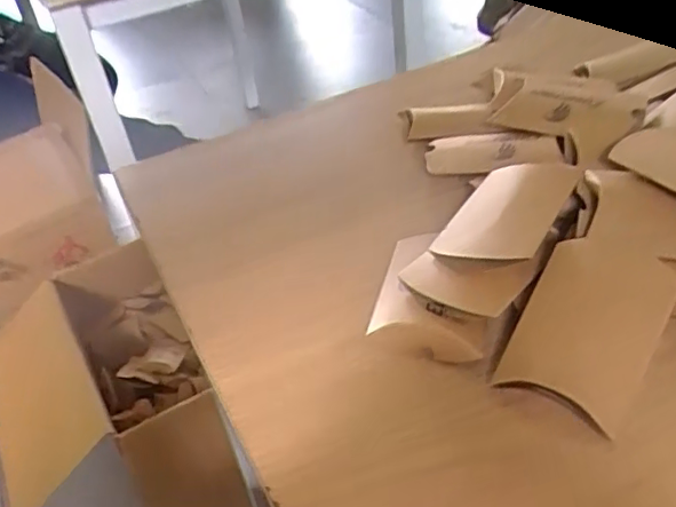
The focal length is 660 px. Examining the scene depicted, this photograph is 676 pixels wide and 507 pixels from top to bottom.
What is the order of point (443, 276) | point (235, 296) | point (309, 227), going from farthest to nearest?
1. point (309, 227)
2. point (235, 296)
3. point (443, 276)

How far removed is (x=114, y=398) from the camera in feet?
3.059

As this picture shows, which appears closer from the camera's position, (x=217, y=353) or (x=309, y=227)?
(x=217, y=353)

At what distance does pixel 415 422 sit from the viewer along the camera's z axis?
0.296m

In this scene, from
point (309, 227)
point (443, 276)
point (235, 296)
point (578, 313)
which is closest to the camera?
point (578, 313)

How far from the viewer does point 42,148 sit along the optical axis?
3.891 ft

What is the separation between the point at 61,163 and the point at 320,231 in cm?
92.3

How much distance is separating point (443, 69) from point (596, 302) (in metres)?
0.282

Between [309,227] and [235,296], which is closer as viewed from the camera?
[235,296]

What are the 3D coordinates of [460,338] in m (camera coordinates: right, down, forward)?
(0.059, 0.041, 0.320)

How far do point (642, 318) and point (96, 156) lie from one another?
3.450 feet

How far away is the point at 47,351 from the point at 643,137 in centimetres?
101.1

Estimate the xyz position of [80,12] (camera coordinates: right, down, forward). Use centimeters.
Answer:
(-32.1, -30.1, 82.5)

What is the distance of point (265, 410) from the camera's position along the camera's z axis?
1.048ft

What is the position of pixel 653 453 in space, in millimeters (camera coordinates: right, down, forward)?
(129, 82, 269)

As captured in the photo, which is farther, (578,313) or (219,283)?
(219,283)

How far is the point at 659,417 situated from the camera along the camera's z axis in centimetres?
27.8

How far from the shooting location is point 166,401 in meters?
0.899

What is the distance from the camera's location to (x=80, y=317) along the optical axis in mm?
1099

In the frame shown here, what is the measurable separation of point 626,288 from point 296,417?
0.165m

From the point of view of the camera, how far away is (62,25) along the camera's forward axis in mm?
884

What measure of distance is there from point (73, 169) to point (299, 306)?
95.4cm

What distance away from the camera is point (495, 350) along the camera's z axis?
318 millimetres
